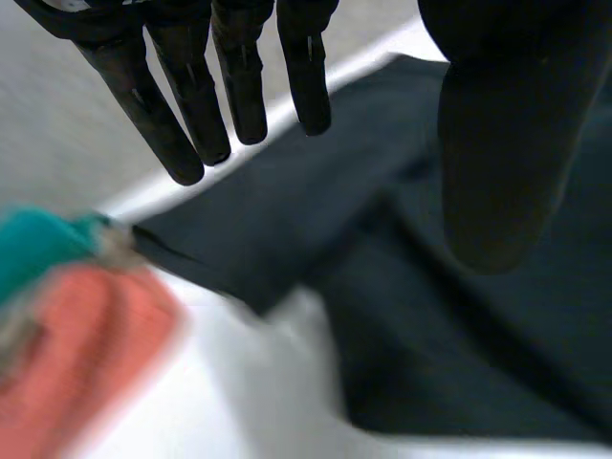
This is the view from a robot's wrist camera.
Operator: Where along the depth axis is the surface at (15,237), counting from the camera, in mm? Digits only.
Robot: 306
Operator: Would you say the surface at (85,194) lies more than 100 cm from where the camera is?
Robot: No
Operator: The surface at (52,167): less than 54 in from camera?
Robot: Yes
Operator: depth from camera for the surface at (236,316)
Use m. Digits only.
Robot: 0.288
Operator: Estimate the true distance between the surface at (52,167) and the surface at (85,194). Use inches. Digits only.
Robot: 2.4
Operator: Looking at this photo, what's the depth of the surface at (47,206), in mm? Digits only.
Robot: 572
